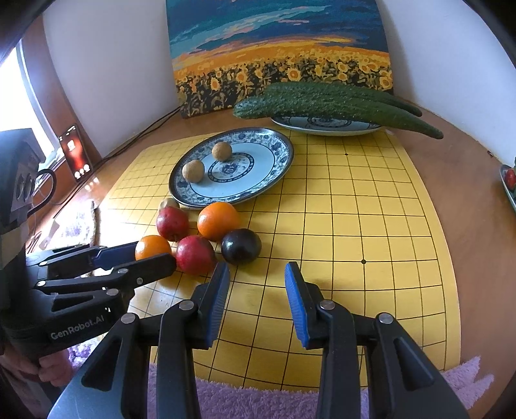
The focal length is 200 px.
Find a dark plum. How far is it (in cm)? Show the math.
Location: (241, 245)
Edge pixels: (221, 250), (261, 243)
Size in the image = √((261 - 221)² + (250 - 243)²) = 41 px
Actual size ≈ 2.9 cm
Depth = focal length × actual size / size in the image = 200 × 2.9 / 41 = 14.1 cm
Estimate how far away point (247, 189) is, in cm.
19.6
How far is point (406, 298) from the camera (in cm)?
10.3
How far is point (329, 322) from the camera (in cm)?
6.3
